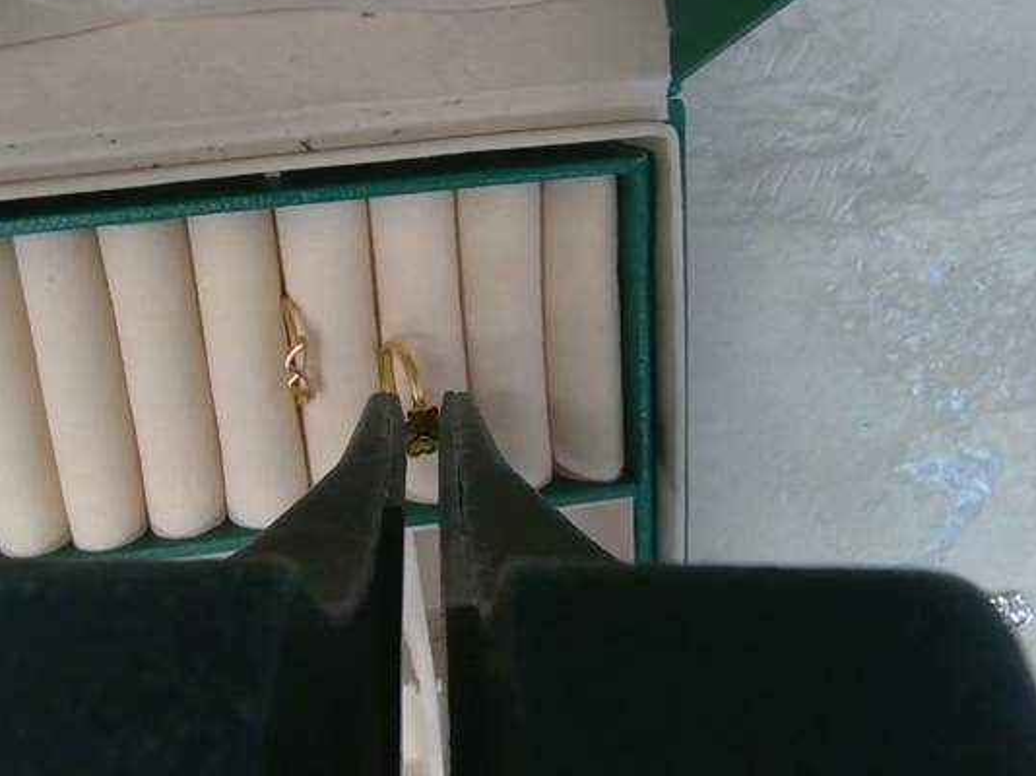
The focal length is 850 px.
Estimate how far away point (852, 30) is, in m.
0.21
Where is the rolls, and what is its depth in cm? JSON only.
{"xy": [61, 388], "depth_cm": 15.4}
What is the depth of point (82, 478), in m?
0.16
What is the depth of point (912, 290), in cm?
22.8
